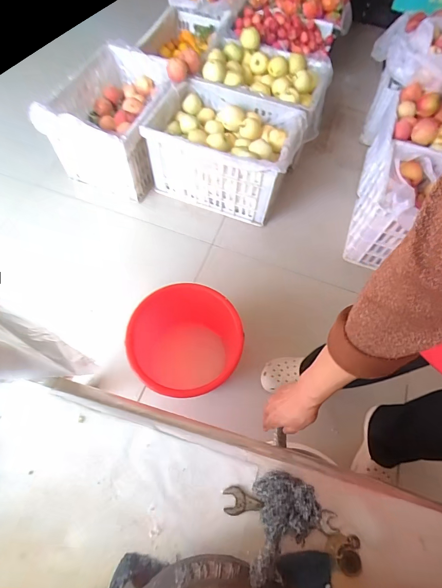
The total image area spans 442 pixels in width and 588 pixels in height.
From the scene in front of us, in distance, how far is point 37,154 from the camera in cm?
121.0

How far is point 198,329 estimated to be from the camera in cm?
102.3

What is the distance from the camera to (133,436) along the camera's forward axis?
19.12 inches

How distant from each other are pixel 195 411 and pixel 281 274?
589 millimetres

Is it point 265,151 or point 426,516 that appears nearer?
point 426,516

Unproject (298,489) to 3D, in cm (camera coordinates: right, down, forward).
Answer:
(10.3, 26.0, 42.6)

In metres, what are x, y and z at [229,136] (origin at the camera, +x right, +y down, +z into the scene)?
(0.031, -0.583, 1.184)

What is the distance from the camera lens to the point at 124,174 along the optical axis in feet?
3.96

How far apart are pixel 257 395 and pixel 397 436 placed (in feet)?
1.43

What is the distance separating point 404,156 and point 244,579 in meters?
1.24

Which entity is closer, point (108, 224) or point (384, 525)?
point (384, 525)

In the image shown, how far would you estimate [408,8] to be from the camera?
5.584ft

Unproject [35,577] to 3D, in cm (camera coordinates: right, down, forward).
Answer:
(-24.1, 37.0, 41.7)

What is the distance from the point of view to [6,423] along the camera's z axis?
49.1 cm

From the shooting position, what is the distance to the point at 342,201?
56.39 inches

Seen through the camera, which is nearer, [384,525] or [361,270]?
[384,525]

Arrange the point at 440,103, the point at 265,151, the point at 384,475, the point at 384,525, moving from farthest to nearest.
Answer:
the point at 440,103 → the point at 265,151 → the point at 384,475 → the point at 384,525

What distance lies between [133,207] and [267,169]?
1.896 ft

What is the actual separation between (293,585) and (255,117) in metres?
1.28

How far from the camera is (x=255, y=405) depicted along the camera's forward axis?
1106 mm

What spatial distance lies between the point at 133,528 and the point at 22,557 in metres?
0.14

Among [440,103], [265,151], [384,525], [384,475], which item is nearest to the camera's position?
[384,525]

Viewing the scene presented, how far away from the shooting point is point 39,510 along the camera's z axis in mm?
443
